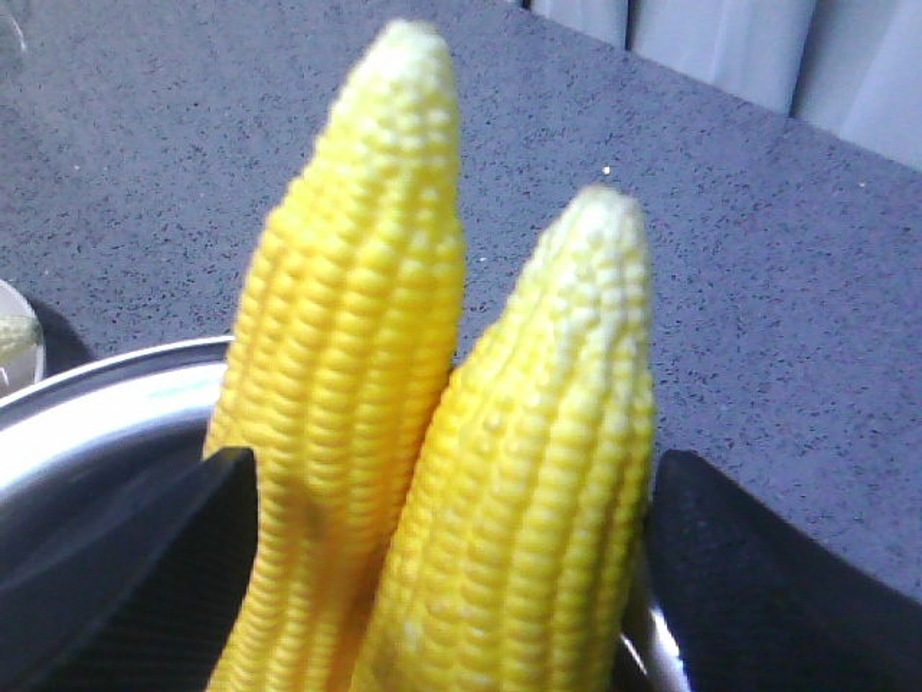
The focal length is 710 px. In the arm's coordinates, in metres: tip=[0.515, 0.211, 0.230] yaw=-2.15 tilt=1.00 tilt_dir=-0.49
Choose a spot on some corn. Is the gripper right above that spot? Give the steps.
Corn: pixel (350, 310)
Going straight down, the gripper lands at: (462, 502)
Offset right in the picture: about -0.015 m
Offset up in the picture: about 0.021 m
Picture right, in the arm's axes = (cos(yaw), sin(yaw)) = (cos(-2.15), sin(-2.15)) = (-0.547, -0.837)
Picture up, in the arm's axes = (-sin(yaw), cos(yaw)) = (0.837, -0.547)
Move = offset right * picture right + offset up * picture up = -0.015 * (-0.547, -0.837) + 0.021 * (0.837, -0.547) = (0.026, 0.001) m
Target = tip + move = (0.515, 0.211) + (0.026, 0.001) = (0.541, 0.212) m
Length of the move = sqrt(0.026^2 + 0.001^2) = 0.026 m
Lined up (within 0.02 m)? 0.026 >= 0.02, so no
